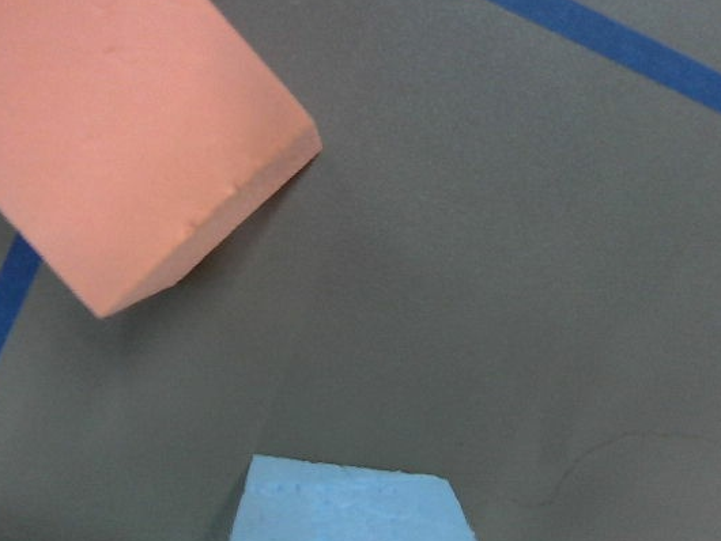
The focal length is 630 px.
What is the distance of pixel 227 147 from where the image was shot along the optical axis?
0.12m

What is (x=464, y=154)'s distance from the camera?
7.13 inches

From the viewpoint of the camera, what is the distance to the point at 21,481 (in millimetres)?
186

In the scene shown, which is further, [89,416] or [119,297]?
[89,416]

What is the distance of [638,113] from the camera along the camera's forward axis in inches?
7.15

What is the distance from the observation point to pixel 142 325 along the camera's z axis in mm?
183

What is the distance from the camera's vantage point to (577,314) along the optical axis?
0.613 feet

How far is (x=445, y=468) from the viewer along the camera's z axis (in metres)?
0.19

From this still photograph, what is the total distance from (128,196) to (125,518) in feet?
0.38

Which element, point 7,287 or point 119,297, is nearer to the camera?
point 119,297

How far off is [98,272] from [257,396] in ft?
0.26

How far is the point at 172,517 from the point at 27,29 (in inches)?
5.56

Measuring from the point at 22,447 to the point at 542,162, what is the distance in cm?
17.6

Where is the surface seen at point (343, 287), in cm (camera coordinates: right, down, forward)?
(-0.5, 0.5, 18.4)

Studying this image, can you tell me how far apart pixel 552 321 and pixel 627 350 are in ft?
0.08

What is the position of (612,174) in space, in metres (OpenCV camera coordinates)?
(0.072, -0.028, 0.183)

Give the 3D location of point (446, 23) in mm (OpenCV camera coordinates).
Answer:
(24, -70, 177)

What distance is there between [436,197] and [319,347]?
0.06m

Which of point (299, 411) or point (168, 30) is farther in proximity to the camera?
point (299, 411)

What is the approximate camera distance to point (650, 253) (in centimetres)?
18.6

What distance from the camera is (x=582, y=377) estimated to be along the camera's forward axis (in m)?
0.19
